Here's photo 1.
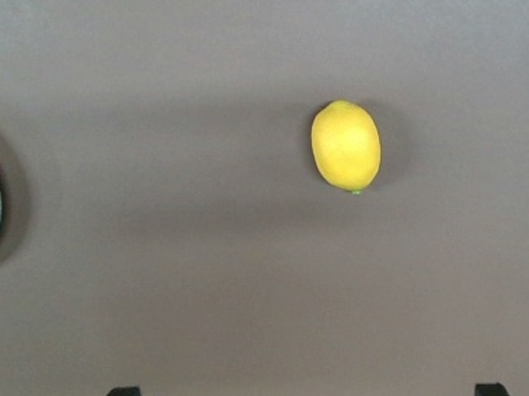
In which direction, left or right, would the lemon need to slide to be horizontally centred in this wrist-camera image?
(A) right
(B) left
B
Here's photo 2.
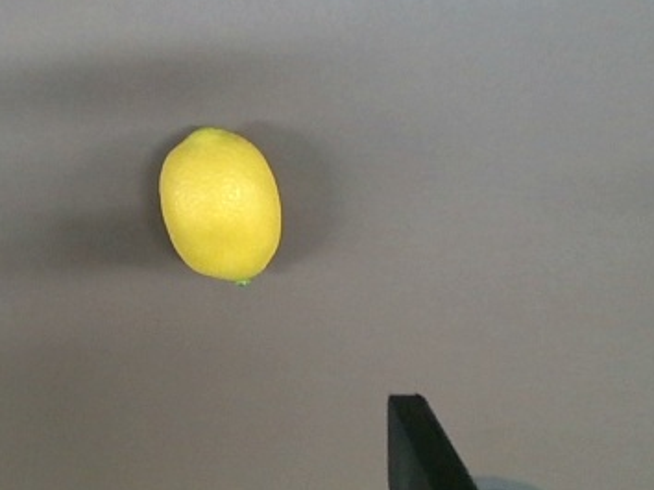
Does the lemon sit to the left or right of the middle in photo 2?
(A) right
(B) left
B
